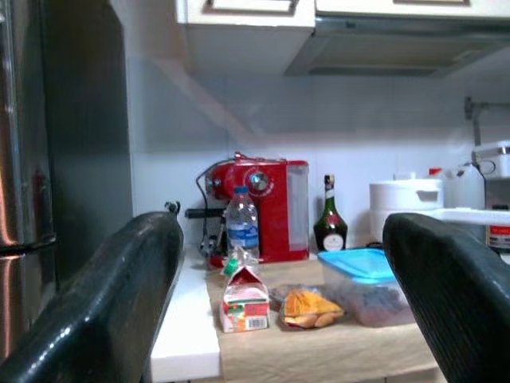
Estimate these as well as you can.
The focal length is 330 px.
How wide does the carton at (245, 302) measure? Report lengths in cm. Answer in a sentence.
The width across the carton at (245, 302) works out to 6.6 cm.
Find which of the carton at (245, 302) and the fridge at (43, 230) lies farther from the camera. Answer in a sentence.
Between the carton at (245, 302) and the fridge at (43, 230), the more distant from the lens is the carton.
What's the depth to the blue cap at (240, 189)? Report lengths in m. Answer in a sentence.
The range from the camera to the blue cap at (240, 189) is 0.641 m.
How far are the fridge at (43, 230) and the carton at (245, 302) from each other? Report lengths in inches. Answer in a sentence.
The distance separating the fridge at (43, 230) and the carton at (245, 302) is roughly 11.1 in.
